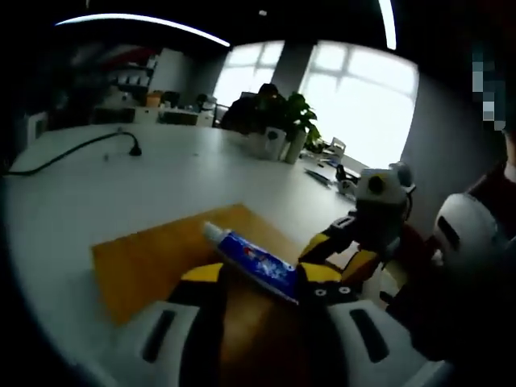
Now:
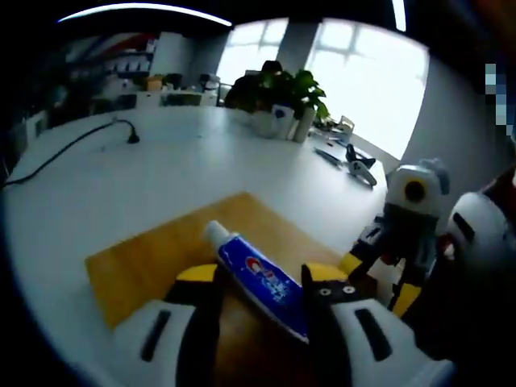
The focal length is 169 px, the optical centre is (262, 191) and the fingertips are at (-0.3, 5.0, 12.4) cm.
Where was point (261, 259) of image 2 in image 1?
[256, 249]
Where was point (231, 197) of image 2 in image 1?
[228, 206]
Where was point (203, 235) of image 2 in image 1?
[203, 234]
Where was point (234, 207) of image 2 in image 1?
[230, 214]
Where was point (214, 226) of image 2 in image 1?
[211, 225]
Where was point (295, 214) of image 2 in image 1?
[286, 224]
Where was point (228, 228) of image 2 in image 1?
[223, 226]
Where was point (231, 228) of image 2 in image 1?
[226, 226]
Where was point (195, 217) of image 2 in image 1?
[195, 219]
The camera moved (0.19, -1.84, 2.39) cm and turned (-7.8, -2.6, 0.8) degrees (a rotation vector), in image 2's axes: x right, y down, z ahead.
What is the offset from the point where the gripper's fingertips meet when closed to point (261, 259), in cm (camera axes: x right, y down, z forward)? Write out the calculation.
Same point in image 1: (256, 249)
Lens distortion: small
Corrected for the turn = (256, 249) rotated by (7.8, 2.6, -0.8) degrees = (264, 224)
Shift in y = 224 - 259 = -35 px
Pixels from centre = 224 - 191 = 33 px
Depth = (focal length * move down - pixels from centre * move ahead) / shift = (169 * (-1.84) - 33 * 2.39) / (-35) = (-310.96 - 78.87) / (-35) = -389.83 / (-35) = 11.1 cm
Right of the camera: about -0.1 cm
Down from the camera: about 4.7 cm
Offset = (right, down, depth) - fingertips = (-0.1, 4.7, 11.1) - (-0.3, 5.0, 12.4) = (0.2, -0.3, -1.3) cm
Between the fingers? yes
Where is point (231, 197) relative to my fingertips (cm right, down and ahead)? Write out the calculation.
Same point in image 1: (228, 206)
Lens distortion: small
Corrected for the turn = (228, 206) rotated by (7.8, 2.6, -0.8) degrees = (236, 183)
Shift in y = 183 - 197 = -14 px
Pixels from centre = 183 - 191 = -8 px
Depth = (focal length * move down - pixels from centre * move ahead) / shift = (169 * (-1.84) - (-8) * 2.39) / (-14) = (-310.96 - (-19.12)) / (-14) = -291.84 / (-14) = 20.8 cm
Right of the camera = (x - centre x) * depth / focal length = (231 - 262) * 20.8 / 169 = -3.8 cm
Down from the camera = (y - centre y) * depth / focal length = (197 - 191) * 20.8 / 169 = 0.7 cm
Offset = (right, down, depth) - fingertips = (-3.8, 0.7, 20.8) - (-0.3, 5.0, 12.4) = (-3.5, -4.3, 8.4) cm
Between the fingers? no
